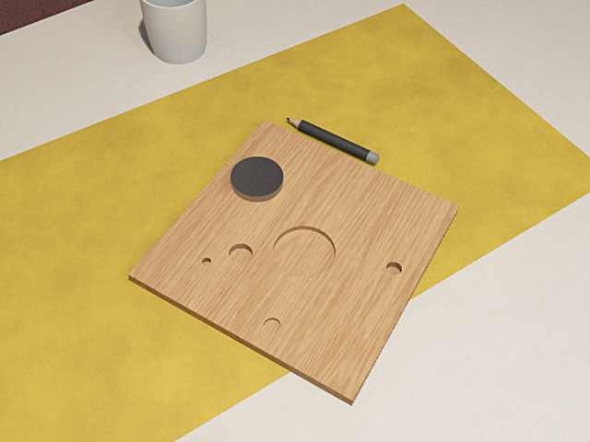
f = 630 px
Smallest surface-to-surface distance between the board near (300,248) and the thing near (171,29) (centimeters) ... 12cm
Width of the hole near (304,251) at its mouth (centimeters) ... 5cm
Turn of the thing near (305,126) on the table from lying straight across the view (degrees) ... 32°
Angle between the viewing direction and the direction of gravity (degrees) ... 36°
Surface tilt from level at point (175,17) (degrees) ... 89°
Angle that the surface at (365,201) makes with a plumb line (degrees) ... 90°
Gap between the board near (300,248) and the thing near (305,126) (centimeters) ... 1cm
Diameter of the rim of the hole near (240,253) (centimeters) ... 2cm
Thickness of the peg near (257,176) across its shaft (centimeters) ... 5cm
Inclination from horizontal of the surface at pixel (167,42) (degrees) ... 86°
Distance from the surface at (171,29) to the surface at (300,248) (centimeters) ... 27cm
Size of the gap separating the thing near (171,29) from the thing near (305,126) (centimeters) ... 13cm
